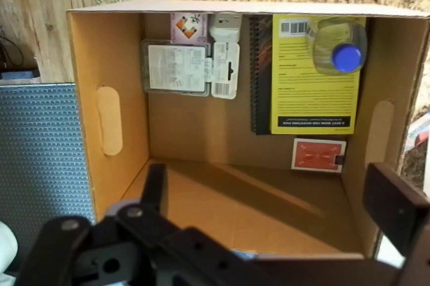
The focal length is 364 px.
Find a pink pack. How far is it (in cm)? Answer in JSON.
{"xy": [189, 27], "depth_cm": 58.2}
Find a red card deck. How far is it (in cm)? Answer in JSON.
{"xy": [317, 154], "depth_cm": 68.0}
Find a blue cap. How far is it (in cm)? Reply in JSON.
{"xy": [345, 57], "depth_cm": 40.9}
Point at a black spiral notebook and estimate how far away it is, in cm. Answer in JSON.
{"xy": [261, 78], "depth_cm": 64.7}
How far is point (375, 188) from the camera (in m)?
0.149
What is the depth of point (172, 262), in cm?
8.9
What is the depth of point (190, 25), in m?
0.581
